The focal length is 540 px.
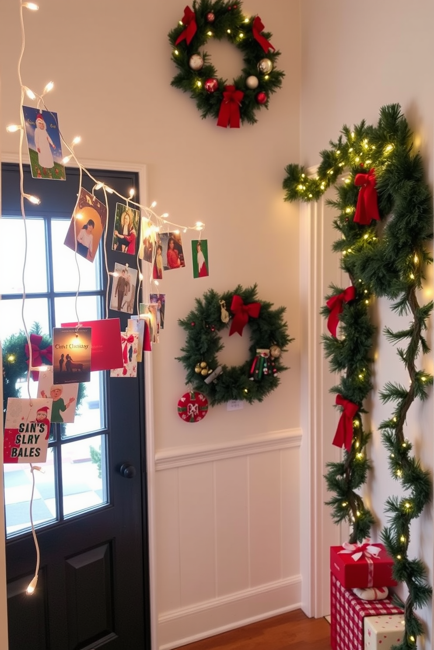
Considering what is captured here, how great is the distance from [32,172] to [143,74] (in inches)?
55.1

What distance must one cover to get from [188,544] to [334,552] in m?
0.71

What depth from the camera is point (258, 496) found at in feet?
8.95

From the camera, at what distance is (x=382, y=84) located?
2.07 metres

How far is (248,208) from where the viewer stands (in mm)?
2588

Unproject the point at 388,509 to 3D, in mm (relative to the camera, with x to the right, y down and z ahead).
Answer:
(645, 693, 2035)

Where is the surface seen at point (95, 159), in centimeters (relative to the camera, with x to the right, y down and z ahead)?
(-50, -68, 222)

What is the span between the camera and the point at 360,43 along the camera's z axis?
2195 millimetres

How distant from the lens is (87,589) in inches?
91.7

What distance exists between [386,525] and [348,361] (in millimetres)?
679

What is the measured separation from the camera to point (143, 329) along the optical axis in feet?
5.16

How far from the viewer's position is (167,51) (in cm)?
233

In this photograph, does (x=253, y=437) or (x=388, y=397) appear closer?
(x=388, y=397)

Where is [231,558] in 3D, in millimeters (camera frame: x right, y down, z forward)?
(70, 1159, 2680)

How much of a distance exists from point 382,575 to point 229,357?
1118 mm

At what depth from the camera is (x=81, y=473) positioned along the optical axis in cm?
230

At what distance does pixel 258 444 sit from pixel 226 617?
869mm

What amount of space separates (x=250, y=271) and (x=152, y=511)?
120cm

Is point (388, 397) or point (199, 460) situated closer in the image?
point (388, 397)

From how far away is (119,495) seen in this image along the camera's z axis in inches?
94.3

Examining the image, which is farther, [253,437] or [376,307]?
[253,437]
